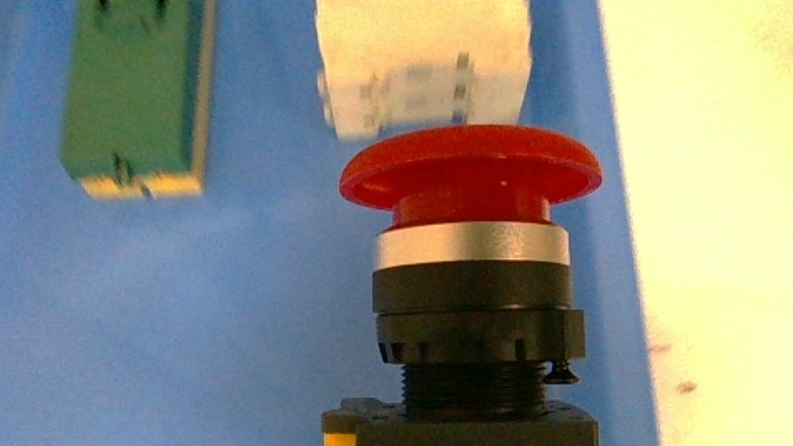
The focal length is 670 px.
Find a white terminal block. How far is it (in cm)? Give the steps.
Location: (426, 42)
Opposite edges: (318, 35), (529, 29)
Size in the image = sqrt((529 - 318)^2 + (35 - 29)^2) = 211 px
Real size ≈ 7.5 cm
Depth = focal length * real size / size in the image = 670 * 7.5 / 211 = 23.8 cm
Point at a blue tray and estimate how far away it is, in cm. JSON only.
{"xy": [108, 378], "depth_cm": 23.3}
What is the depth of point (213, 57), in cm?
27.2
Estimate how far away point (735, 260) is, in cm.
25.2
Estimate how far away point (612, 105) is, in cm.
23.5
